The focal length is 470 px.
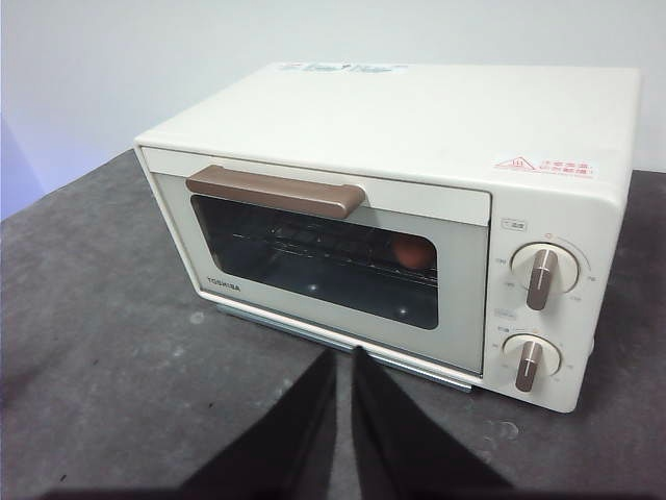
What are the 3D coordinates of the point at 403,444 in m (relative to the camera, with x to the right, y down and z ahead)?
(0.010, 0.031, 0.076)

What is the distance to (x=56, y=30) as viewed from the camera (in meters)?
0.909

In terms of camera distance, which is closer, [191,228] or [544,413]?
[544,413]

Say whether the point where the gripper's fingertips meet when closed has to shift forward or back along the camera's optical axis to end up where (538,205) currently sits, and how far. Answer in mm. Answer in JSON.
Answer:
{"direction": "forward", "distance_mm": 129}

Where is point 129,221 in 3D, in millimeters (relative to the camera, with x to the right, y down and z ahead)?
(-314, -40, 699)

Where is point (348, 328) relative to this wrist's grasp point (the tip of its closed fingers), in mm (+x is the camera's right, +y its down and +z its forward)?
(5, 40, 282)

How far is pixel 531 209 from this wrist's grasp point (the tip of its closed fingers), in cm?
17.5

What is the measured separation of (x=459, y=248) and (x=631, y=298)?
259 millimetres

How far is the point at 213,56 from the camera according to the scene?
0.814 meters

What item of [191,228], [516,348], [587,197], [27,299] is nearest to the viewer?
[587,197]

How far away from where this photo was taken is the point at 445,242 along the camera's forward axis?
11.72 inches

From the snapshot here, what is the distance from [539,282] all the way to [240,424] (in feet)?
0.873

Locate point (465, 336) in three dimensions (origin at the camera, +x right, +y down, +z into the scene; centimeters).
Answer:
(9.0, 6.4, 34.0)

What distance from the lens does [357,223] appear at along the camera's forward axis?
12.83 inches

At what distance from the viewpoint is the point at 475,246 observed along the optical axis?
0.289 m

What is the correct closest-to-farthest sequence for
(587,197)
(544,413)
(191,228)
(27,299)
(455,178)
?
1. (587,197)
2. (455,178)
3. (544,413)
4. (191,228)
5. (27,299)

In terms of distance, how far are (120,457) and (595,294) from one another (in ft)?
1.213

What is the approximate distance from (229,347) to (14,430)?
196mm

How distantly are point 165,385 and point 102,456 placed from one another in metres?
0.075

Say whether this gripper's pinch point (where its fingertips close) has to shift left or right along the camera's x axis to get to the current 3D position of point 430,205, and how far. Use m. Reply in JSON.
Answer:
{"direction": "right", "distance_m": 0.053}

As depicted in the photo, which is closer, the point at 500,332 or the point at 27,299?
the point at 500,332

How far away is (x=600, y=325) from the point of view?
427mm

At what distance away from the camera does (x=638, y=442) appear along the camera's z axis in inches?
13.26

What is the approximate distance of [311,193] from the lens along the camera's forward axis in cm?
30.0

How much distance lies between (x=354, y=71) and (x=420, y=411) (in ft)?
1.388

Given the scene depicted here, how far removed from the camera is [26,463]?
38.5 centimetres

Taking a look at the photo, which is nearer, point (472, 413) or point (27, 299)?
point (472, 413)
